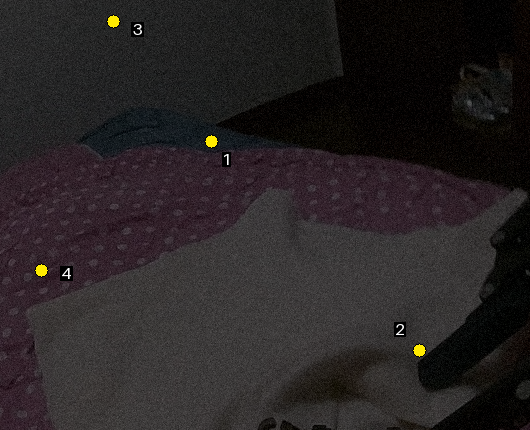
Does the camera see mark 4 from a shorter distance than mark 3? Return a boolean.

true

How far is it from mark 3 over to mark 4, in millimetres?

2026

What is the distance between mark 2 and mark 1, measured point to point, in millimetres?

794

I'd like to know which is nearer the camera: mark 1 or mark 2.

mark 2

